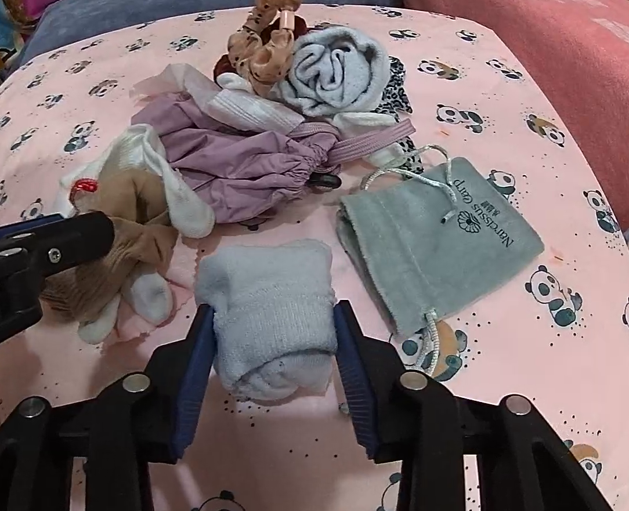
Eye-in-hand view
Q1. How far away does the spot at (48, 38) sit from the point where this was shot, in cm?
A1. 38.4

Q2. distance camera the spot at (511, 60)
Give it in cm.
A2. 27.7

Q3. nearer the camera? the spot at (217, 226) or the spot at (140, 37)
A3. spot at (217, 226)

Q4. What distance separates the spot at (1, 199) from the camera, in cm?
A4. 19.4

